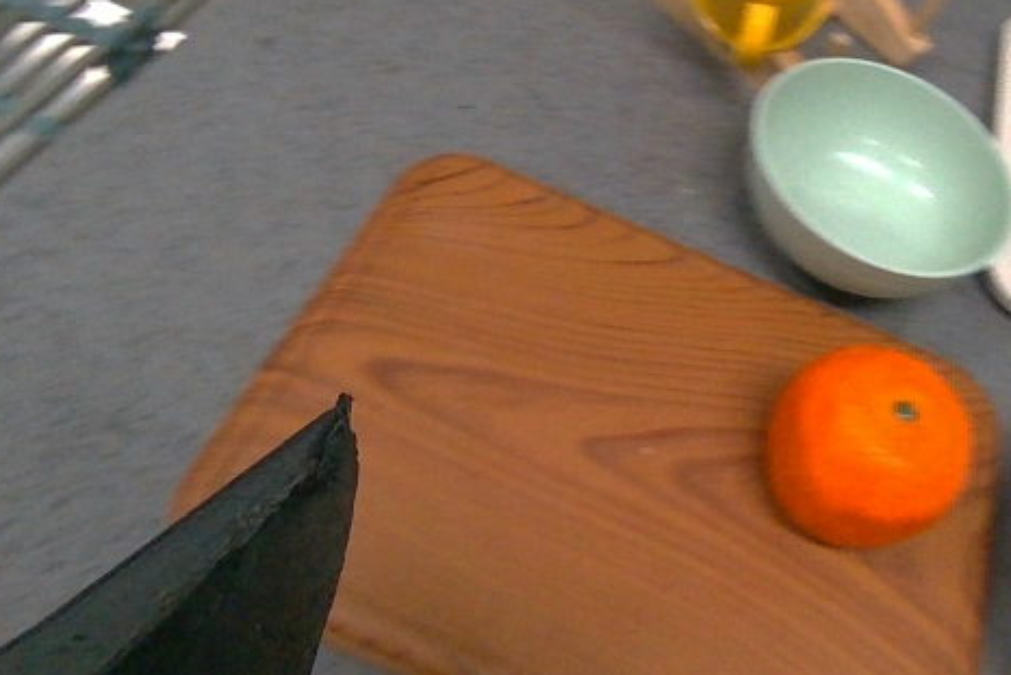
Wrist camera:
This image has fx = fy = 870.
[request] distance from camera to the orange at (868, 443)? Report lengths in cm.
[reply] 30.5 cm
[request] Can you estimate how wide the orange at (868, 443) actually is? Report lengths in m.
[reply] 0.079 m
